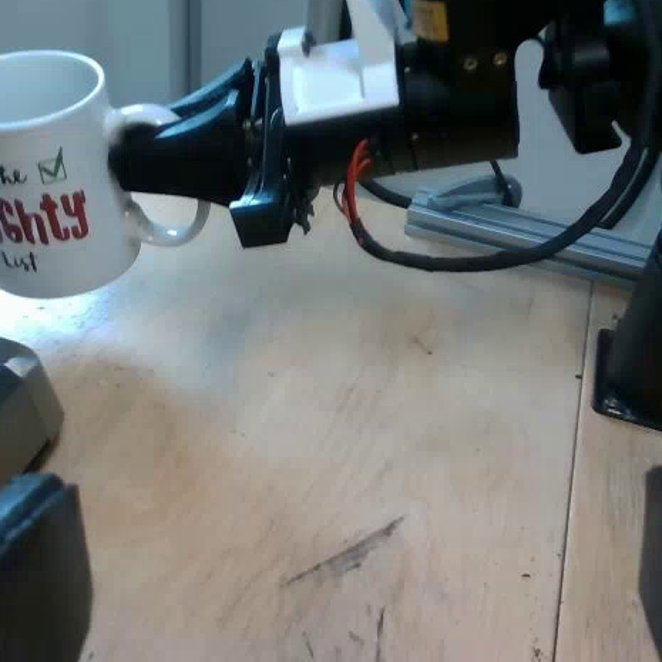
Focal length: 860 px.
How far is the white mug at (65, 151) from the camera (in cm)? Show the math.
True size ≈ 11.6 cm
Opposite edges: (26, 51), (114, 278)
Apparent size = sqrt((114 - 26)^2 + (278 - 51)^2) = 243 px
Depth = focal length * true size / apparent size = 860 * 11.6 / 243 = 41.1 cm
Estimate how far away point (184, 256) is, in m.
0.55
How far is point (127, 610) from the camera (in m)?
0.35
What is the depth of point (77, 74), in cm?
41.9
